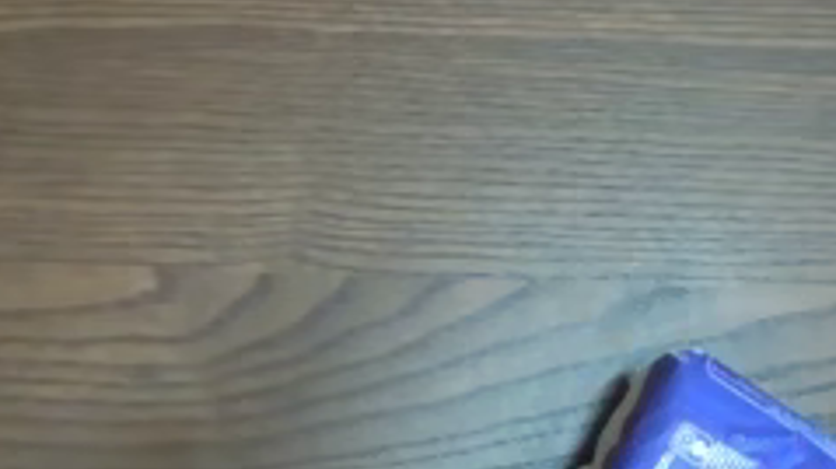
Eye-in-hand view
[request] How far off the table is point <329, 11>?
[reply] Its height is 0.0 centimeters.
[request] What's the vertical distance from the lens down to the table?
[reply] It's 40.0 centimeters up.
